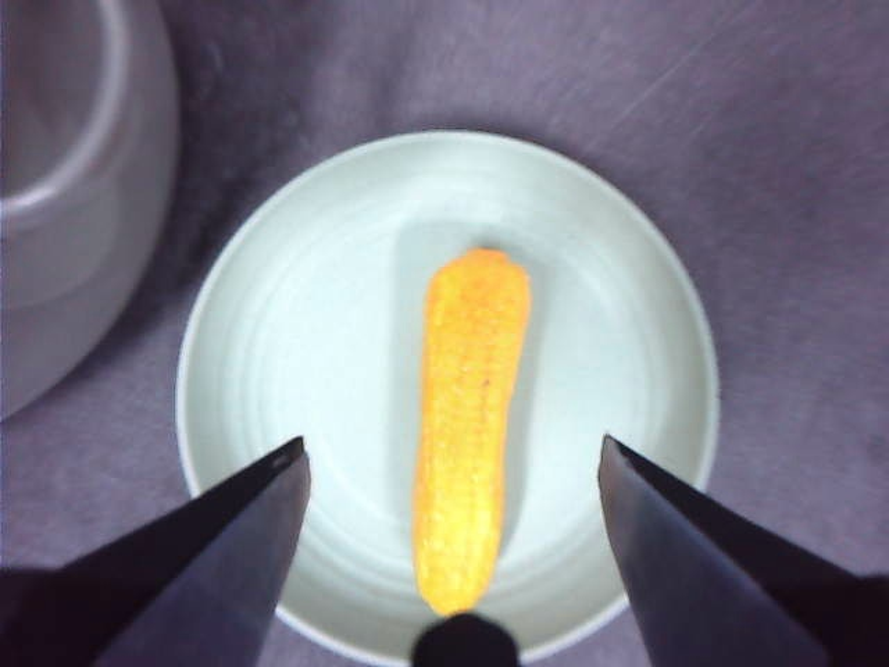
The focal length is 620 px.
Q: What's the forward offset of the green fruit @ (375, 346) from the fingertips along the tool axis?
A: The camera can't see the green fruit from here.
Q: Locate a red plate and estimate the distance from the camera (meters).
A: I can't find the red plate in this picture.
